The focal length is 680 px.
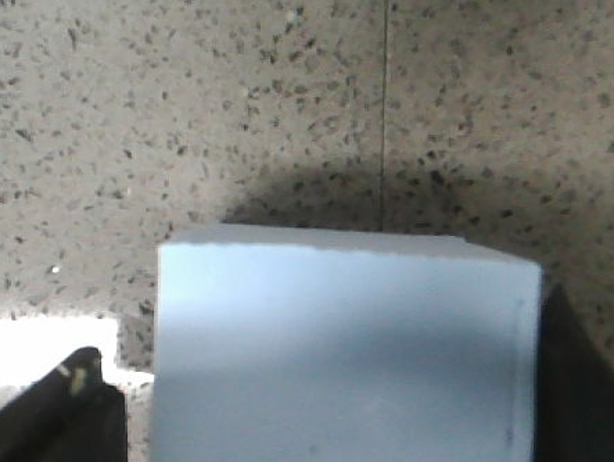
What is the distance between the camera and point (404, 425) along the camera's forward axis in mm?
108

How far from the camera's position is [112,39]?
0.16 meters

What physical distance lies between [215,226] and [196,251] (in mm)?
48

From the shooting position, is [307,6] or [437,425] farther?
[307,6]

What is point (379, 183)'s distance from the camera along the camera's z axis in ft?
0.54

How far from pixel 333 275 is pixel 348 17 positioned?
82 millimetres

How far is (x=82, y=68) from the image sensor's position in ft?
0.54

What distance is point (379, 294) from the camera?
0.11 m

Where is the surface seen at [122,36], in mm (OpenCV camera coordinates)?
(-45, -47, 164)

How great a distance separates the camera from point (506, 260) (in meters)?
0.11

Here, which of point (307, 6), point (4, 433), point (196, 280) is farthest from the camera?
point (307, 6)

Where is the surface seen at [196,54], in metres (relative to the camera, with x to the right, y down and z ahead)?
(-0.027, -0.043, 0.164)

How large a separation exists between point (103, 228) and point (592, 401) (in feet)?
0.38

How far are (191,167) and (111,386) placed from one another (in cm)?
6.6

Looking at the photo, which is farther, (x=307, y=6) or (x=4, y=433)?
(x=307, y=6)

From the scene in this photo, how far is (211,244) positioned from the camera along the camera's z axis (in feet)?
0.35

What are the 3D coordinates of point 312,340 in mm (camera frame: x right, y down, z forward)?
(1, 17, 108)

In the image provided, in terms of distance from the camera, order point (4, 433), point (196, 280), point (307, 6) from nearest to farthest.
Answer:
point (4, 433) → point (196, 280) → point (307, 6)

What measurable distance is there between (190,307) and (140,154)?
6.9 centimetres

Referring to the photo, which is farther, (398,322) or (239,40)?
(239,40)

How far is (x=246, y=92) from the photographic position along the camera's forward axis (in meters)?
0.16

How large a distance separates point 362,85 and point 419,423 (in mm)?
86

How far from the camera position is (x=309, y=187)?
0.17m
